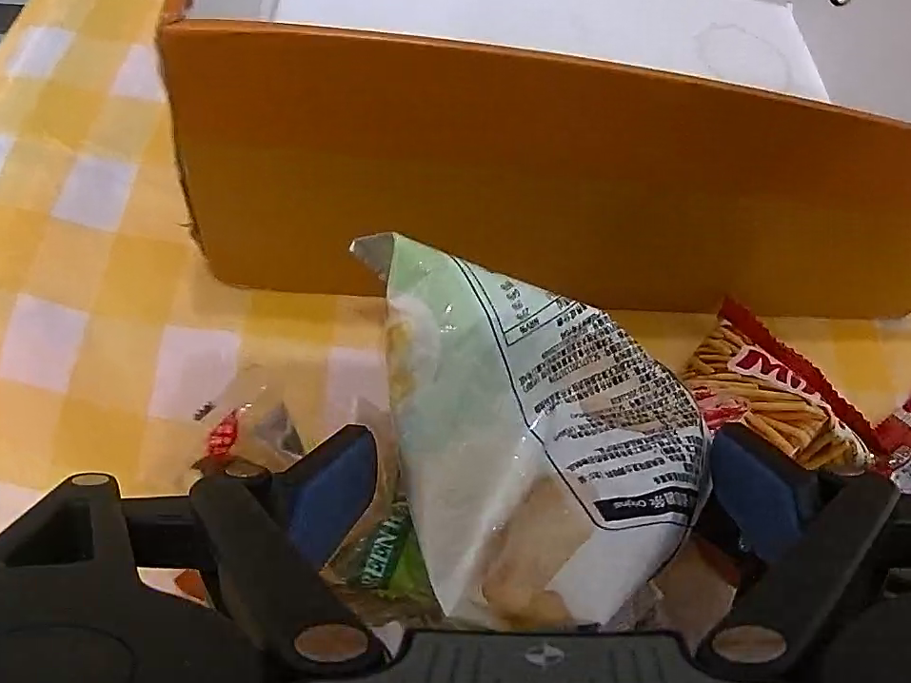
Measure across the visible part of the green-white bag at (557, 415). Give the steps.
Actual size ~ 6.0 cm
Edges: (397, 451), (684, 388)
Apparent size = sqrt((684 - 397)**2 + (451 - 388)**2) = 294 px
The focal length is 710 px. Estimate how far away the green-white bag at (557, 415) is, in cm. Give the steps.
Distance = focal length * actual size / apparent size = 710 * 6.0 / 294 = 14.5 cm
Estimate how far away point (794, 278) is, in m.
0.248
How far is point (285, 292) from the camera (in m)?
0.226
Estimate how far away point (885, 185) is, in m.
0.198
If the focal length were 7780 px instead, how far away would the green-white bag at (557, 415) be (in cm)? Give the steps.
Distance = focal length * actual size / apparent size = 7780 * 6.0 / 294 = 158.8 cm
